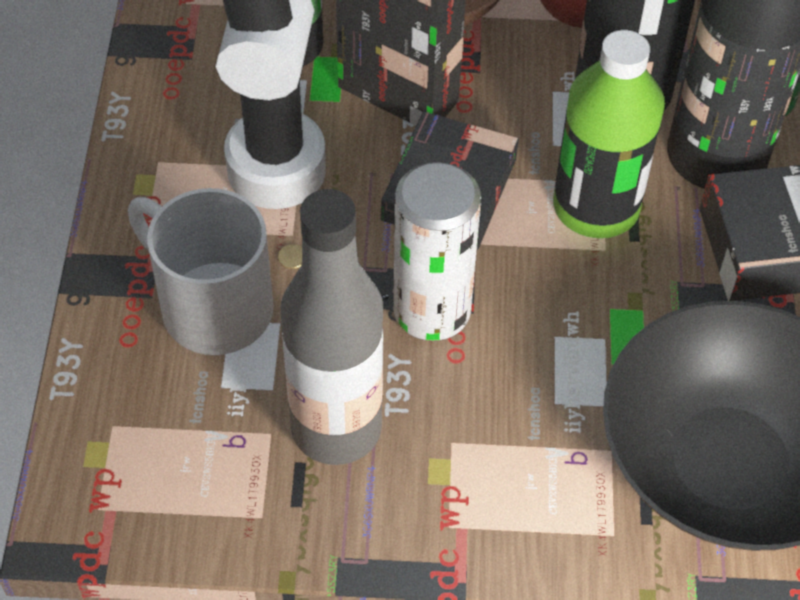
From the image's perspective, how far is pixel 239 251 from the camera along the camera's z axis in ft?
3.560

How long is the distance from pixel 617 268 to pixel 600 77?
0.499ft

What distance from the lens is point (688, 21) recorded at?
1.121 m

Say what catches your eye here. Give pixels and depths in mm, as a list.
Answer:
- mug (206, 251): 1089 mm
- bowl (713, 422): 1036 mm

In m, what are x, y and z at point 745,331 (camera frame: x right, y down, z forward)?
(0.228, 0.021, 1.037)

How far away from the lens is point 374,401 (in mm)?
979

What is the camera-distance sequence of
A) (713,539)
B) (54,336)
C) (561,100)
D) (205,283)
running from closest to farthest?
(713,539)
(205,283)
(54,336)
(561,100)

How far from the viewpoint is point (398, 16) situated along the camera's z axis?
1.096 metres

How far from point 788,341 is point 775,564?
14.7 cm

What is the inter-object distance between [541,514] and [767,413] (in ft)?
0.554

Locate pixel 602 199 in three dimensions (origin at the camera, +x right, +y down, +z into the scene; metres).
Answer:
(0.140, -0.069, 1.086)

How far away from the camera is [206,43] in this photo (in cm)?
122.4

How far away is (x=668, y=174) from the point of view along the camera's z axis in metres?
1.157

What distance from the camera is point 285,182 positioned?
110.8 cm

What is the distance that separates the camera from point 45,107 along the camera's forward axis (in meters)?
2.382

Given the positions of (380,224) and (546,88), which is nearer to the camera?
(380,224)

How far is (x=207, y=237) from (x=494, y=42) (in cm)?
30.1

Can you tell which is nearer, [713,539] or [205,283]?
[713,539]
